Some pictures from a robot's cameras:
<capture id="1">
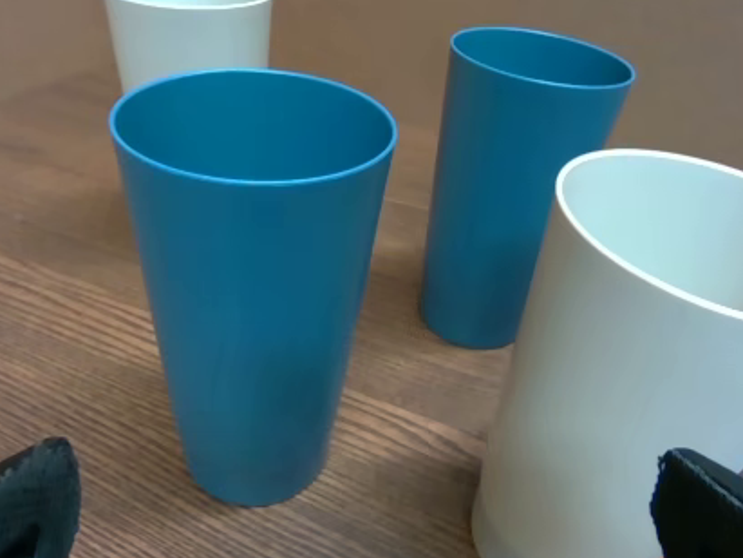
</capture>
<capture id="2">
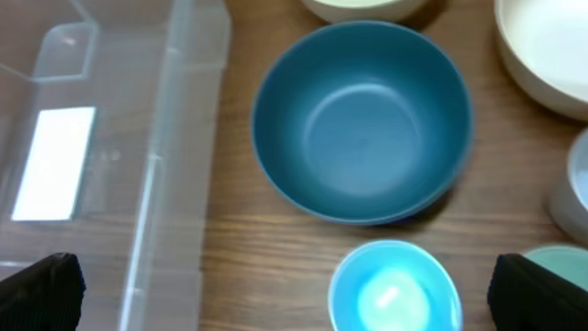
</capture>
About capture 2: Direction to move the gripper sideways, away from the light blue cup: left.
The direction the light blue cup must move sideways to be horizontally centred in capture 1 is right.
